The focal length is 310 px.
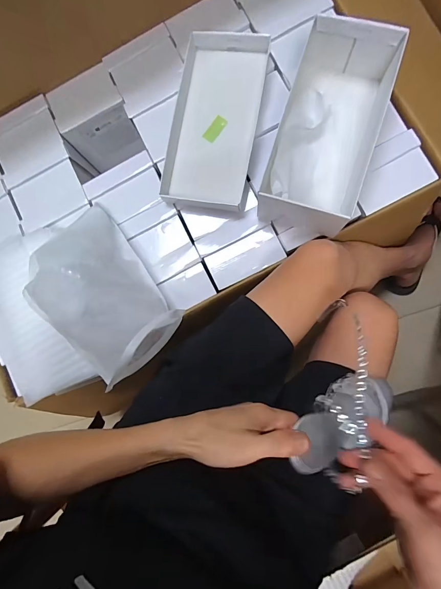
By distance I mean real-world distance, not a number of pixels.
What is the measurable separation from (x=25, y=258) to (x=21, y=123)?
0.291 m

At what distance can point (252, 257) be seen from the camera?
0.572 meters

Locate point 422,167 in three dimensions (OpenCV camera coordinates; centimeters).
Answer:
(34.1, -21.3, 51.7)

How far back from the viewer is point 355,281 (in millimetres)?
508

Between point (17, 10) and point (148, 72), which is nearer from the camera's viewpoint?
point (148, 72)

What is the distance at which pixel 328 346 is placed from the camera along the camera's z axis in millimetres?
479

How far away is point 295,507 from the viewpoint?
405 millimetres

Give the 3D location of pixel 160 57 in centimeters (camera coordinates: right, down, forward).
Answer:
(-11.8, -46.7, 60.6)

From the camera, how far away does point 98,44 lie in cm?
102.6

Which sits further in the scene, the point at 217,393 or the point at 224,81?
the point at 224,81

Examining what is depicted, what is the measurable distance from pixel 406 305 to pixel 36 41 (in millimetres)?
1270

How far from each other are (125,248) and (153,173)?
15.3 cm

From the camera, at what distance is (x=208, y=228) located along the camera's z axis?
602 mm

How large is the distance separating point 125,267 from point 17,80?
786 mm

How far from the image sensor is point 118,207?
0.573 m

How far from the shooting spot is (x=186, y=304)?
22.35 inches

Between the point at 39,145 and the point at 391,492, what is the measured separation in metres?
0.776

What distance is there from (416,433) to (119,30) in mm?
1506

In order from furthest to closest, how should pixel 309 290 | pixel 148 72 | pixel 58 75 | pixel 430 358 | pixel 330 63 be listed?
pixel 58 75 → pixel 430 358 → pixel 148 72 → pixel 330 63 → pixel 309 290

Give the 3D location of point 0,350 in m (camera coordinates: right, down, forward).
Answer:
(-0.404, 0.102, 0.564)

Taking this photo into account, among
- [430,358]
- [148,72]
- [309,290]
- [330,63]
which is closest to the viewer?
[309,290]

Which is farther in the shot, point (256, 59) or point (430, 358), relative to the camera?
point (430, 358)

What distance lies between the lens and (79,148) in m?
0.650
